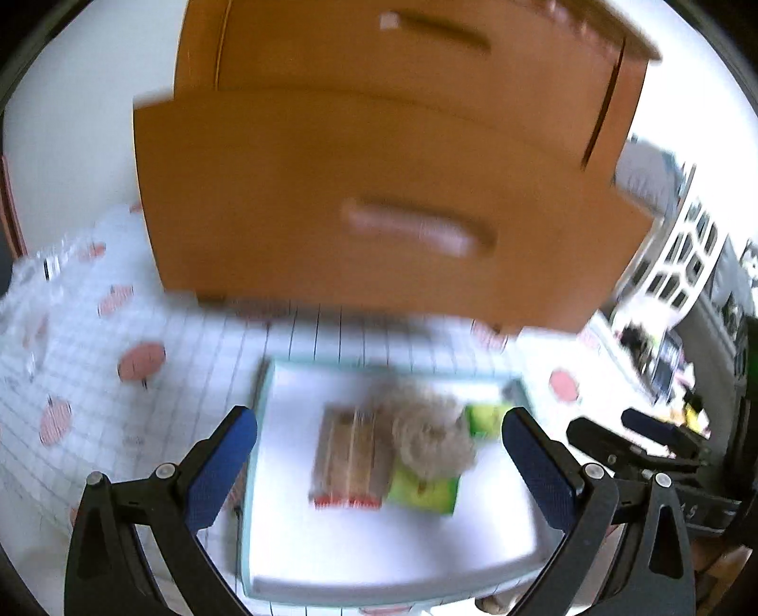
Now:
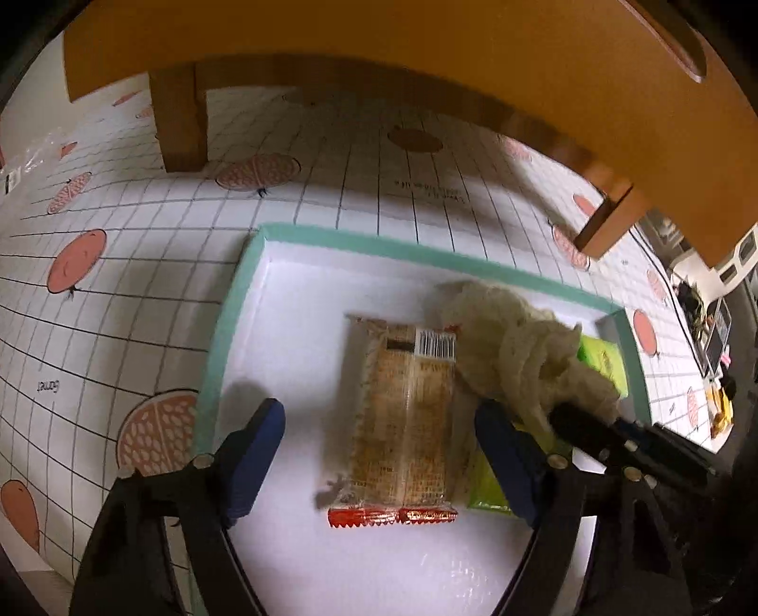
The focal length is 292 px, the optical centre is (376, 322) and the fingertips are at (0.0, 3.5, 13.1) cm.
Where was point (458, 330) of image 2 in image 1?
[380, 412]
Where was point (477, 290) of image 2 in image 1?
[399, 387]
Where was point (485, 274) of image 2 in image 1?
[408, 375]
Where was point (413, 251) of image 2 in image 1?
[359, 368]
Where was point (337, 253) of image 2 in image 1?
[316, 370]
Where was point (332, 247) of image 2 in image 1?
[314, 367]
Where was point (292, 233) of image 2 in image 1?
[290, 361]
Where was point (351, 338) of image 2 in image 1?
[325, 416]
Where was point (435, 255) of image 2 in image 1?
[375, 369]
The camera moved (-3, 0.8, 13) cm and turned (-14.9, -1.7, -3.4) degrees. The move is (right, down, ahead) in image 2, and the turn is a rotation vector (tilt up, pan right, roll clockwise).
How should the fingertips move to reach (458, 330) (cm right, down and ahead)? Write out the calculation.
Same point in image 1: (380, 412)
Lens distortion: small
Corrected for the turn = (380, 412) rotated by (14.9, 1.7, 3.4) degrees = (385, 334)
Parallax in x = 385 − 458 = -73 px
Pixels from centre = 385 − 376 = 9 px
Depth = (focal length × move right − pixels from centre × move ahead) / parallax = (292 × (-3) − 9 × 13) / (-73) = (-876 − 117) / (-73) = -993 / (-73) = 13.6 cm
Right of the camera = (x − centre x) × depth / focal length = (458 − 376) × 13.6 / 292 = 3.8 cm
Down from the camera = (y − centre y) × depth / focal length = (330 − 322) × 13.6 / 292 = 0.4 cm
Offset = (right, down, depth) − fingertips = (3.8, 0.4, 13.6) − (0.0, 3.5, 13.1) = (3.8, -3.1, 0.5) cm
Is that point where the fingertips would close? no
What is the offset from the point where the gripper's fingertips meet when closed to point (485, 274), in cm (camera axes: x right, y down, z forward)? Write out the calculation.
Same point in image 1: (408, 375)
Lens distortion: too large to triangulate
Estimated depth ≈ 16.6 cm
Right of the camera ≈ 6.5 cm
Down from the camera ≈ -2.9 cm
Offset = (right, down, depth) − fingertips = (6.5, -2.9, 16.6) − (0.0, 3.5, 13.1) = (6.5, -6.4, 3.5) cm
Is that point where the fingertips would close? no
